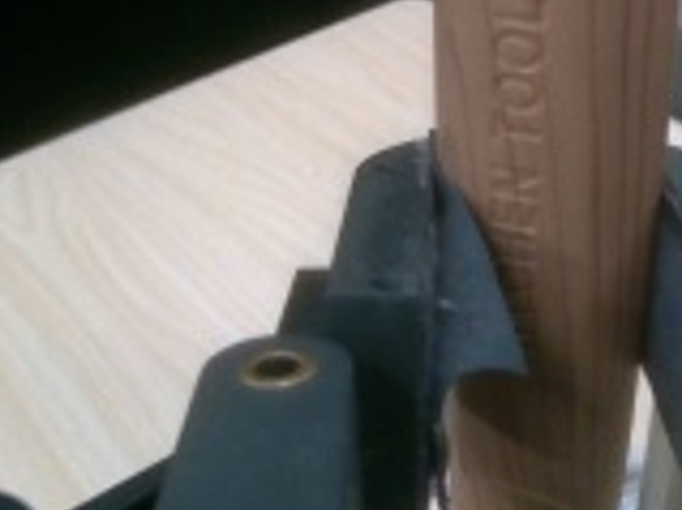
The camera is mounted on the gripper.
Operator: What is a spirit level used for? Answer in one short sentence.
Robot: It is used to check whether a surface is perfectly horizontal or vertical.
Operator: Work out how far the handle @ [564, 70] is from the camera's viewpoint. Give it in cm.
Robot: The handle @ [564, 70] lies at roughly 8.1 cm from the camera.
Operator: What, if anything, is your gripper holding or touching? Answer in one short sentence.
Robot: It is holding a brown wooden handle between its dark fingers.
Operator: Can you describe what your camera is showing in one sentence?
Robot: A dark gripper is seen close up around a brown wooden handle with letters pressed into it, above a pale wood-grain surface.
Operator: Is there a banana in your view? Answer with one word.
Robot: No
